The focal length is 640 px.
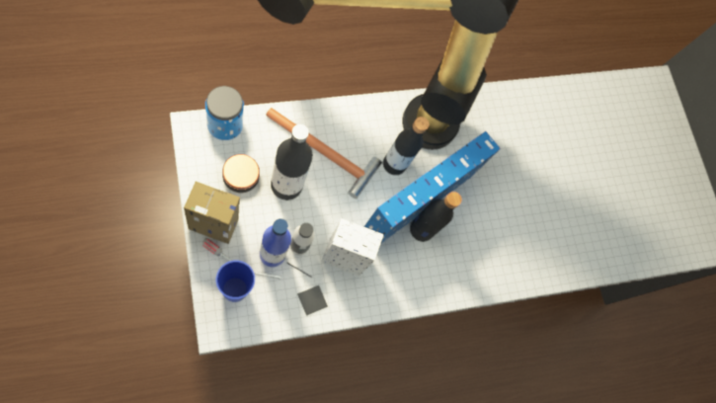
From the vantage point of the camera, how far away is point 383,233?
137.4cm

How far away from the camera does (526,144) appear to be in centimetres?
165.0

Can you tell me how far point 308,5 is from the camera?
116.1cm

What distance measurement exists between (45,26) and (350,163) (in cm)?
133.2

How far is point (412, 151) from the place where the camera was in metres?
1.42

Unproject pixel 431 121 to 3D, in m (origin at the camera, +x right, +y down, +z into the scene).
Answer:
(0.172, -0.187, 1.522)

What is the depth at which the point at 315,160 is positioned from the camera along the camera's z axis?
1526 mm

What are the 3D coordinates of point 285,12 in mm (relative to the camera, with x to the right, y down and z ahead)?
(-133, -350, 1186)

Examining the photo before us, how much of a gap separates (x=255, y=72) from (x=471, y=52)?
117.6cm

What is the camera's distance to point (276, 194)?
1.47 metres

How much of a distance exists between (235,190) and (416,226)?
16.48 inches

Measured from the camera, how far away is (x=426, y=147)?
5.181ft

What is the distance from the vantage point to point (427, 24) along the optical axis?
8.060ft

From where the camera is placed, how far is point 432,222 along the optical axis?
138.6 centimetres

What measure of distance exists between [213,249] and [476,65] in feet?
2.21

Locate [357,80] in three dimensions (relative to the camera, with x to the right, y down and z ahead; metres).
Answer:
(-0.004, -0.437, 2.324)

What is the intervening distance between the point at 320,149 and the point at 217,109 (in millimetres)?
262
